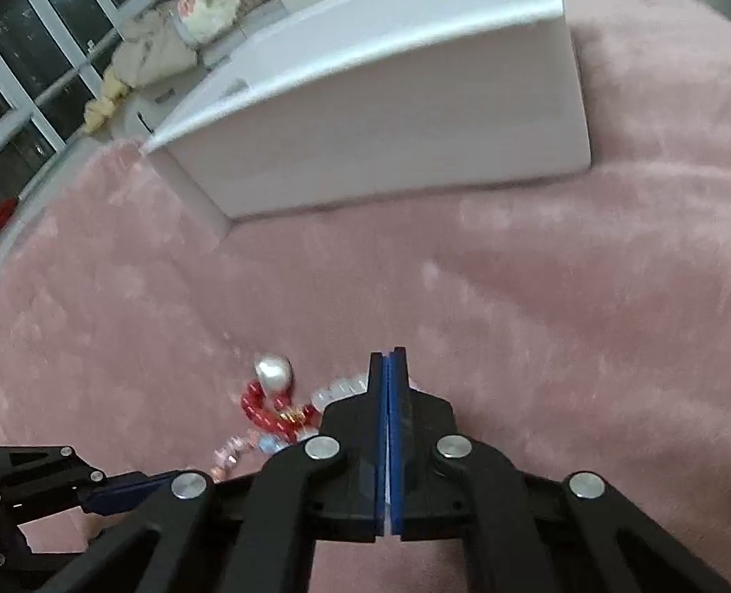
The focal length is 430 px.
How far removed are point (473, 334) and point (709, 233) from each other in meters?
0.111

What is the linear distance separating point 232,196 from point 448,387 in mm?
226

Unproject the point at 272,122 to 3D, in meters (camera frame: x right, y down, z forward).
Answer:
(-0.054, -0.098, 0.224)

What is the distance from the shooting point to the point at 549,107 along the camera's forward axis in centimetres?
16.5

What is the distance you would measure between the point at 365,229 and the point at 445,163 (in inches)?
2.52

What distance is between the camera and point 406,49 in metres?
0.158

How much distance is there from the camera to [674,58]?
18.2cm

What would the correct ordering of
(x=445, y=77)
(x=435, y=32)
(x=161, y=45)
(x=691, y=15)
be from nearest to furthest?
(x=435, y=32) < (x=445, y=77) < (x=691, y=15) < (x=161, y=45)

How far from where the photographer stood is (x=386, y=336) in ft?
0.652

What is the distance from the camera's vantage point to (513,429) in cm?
14.3

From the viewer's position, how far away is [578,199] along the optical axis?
183 millimetres

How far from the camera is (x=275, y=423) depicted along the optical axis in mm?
201

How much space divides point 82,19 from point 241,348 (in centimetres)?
295.4

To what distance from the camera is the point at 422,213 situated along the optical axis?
236 millimetres

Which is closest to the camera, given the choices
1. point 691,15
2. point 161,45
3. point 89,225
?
point 691,15

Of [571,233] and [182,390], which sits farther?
[182,390]

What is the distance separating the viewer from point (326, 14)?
11.98 inches

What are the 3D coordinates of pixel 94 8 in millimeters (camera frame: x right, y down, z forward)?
(-1731, -1707, 1763)

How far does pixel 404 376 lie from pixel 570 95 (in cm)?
14.5

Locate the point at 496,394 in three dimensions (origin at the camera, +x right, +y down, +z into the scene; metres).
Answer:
(0.050, 0.039, 0.155)

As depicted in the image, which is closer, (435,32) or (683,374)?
(683,374)

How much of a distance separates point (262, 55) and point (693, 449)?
0.435 m

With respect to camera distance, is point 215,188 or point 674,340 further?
point 215,188
